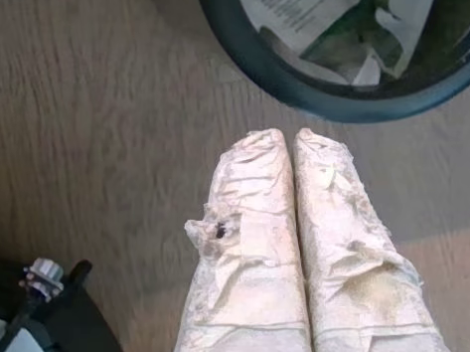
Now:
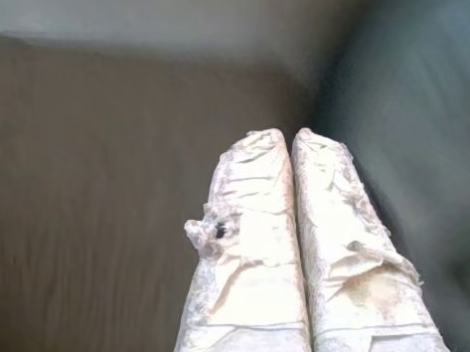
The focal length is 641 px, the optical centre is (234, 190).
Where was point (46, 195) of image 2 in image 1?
out of view
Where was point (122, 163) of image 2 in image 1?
[45, 89]
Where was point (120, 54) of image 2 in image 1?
out of view
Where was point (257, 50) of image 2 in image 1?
out of view
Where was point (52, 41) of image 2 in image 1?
out of view
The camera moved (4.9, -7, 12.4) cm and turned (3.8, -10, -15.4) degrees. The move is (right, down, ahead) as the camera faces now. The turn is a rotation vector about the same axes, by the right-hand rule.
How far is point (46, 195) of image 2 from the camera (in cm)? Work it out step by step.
Match in image 1: out of view, so can't triangulate
Depth ≈ 59.0 cm
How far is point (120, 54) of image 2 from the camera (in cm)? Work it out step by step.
Match in image 1: out of view, so can't triangulate
Depth ≈ 55.3 cm
